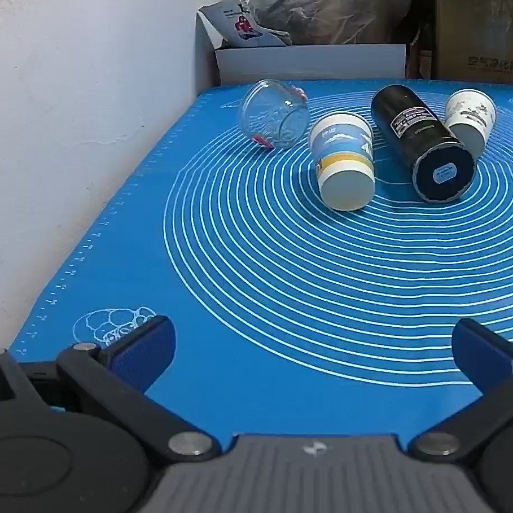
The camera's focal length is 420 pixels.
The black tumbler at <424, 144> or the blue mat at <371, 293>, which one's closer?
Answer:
the blue mat
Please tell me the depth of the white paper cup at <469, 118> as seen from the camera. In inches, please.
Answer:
17.8 inches
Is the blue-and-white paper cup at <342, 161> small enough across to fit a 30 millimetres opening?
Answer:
no
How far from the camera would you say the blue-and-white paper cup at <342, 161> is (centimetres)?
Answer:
38.1 centimetres
